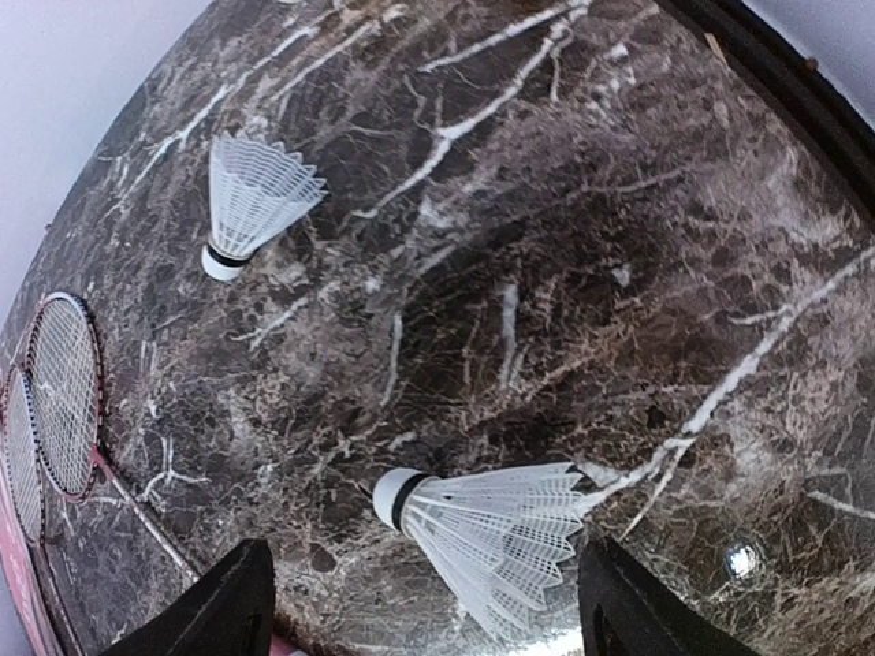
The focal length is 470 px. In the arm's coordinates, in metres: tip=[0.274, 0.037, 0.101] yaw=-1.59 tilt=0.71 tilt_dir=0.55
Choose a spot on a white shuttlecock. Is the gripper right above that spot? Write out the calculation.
White shuttlecock: at (263, 190)
Going straight down, the gripper lands at: (522, 490)
Gap right in the picture ≈ -0.105 m
Gap up in the picture ≈ 0.129 m
Picture right, in the arm's axes = (cos(yaw), sin(yaw)) = (cos(-1.59), sin(-1.59)) = (-0.019, -1.000)
Picture up, in the arm's axes = (-sin(yaw), cos(yaw)) = (1.000, -0.019)
Move = gap right · picture right + gap up · picture up = -0.105 · (-0.019, -1.000) + 0.129 · (1.000, -0.019) = (0.131, 0.103) m
New position = tip + move = (0.274, 0.037) + (0.131, 0.103) = (0.405, 0.140) m
Distance to move = √(0.131² + 0.103²) = 0.167 m
Lined up (within 0.02 m)? 0.167 ≥ 0.02, so no
